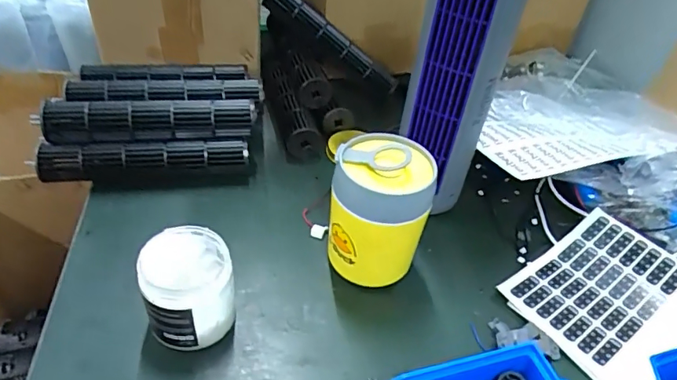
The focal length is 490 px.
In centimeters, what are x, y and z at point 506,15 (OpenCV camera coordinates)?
(14.9, -15.5, 43.1)

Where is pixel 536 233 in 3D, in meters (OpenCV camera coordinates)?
(0.231, 0.051, 0.568)

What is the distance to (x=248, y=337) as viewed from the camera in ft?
1.44

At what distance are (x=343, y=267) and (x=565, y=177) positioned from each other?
30.0 centimetres

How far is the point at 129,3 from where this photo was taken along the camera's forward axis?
656 mm

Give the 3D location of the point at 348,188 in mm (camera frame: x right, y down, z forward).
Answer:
(9, -1, 435)

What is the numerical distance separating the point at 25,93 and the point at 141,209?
814 millimetres

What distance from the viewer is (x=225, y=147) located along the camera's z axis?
1.921 ft

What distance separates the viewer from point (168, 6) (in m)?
0.75

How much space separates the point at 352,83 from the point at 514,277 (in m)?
0.40

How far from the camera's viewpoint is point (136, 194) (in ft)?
1.86

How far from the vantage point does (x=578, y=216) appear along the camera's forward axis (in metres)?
0.58

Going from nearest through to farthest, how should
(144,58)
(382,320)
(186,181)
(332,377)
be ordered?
(332,377) → (382,320) → (186,181) → (144,58)

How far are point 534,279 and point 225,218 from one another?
35.0 centimetres

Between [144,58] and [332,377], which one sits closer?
[332,377]

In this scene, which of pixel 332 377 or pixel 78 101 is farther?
pixel 78 101

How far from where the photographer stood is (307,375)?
41.4 cm

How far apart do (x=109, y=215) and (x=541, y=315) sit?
0.47 m

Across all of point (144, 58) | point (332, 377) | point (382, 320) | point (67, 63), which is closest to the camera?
point (332, 377)

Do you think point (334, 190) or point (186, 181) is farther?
point (186, 181)

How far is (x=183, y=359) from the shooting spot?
42.0cm

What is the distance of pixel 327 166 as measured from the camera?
2.061 ft

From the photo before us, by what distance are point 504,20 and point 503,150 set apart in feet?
0.54
